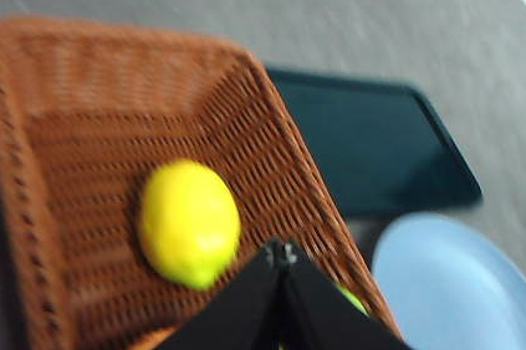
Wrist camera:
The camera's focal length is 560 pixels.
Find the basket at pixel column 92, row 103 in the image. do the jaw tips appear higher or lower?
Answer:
The jaw tips are lower in the image.
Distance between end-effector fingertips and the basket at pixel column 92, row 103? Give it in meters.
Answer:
The fingertips are 0.286 meters from the basket at pixel column 92, row 103.
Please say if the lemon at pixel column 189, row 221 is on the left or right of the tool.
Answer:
I'm going with left.
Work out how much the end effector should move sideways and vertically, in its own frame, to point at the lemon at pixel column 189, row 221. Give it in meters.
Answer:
Aligning the claw with the lemon at pixel column 189, row 221 in the tool frame takes 0.049 meters left and 0.075 meters down.
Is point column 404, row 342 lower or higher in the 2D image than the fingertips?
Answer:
In the 2D image, point column 404, row 342 appears lower than the fingertips.
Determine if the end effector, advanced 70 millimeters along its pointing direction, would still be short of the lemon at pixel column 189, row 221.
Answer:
Yep
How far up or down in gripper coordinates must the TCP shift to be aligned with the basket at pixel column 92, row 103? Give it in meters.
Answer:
The TCP, moving up or down in the tool frame to center on the basket at pixel column 92, row 103, needs to go 0.036 meters down.
